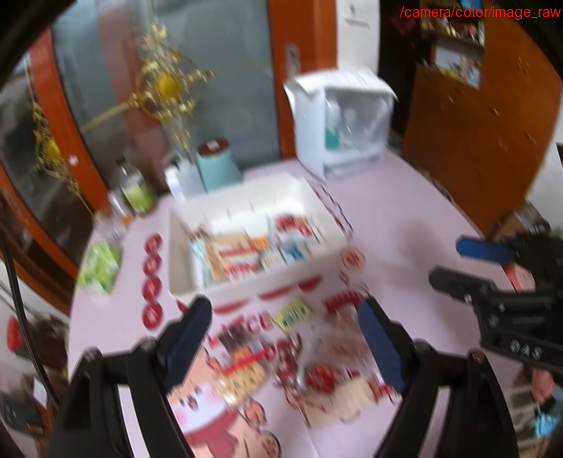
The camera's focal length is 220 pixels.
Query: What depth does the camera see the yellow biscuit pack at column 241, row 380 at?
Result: 278 millimeters
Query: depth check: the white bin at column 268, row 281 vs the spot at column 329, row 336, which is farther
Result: the white bin at column 268, row 281
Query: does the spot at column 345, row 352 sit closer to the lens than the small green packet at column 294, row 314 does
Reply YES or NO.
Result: YES
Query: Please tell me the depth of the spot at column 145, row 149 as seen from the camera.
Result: 548 millimeters
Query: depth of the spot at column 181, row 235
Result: 472 millimeters
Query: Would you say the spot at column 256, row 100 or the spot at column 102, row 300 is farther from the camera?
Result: the spot at column 256, row 100
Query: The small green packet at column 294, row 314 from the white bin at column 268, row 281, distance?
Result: 71 millimeters
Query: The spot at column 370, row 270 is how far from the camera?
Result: 425 millimeters
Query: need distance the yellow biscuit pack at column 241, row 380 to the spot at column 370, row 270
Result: 320 millimeters
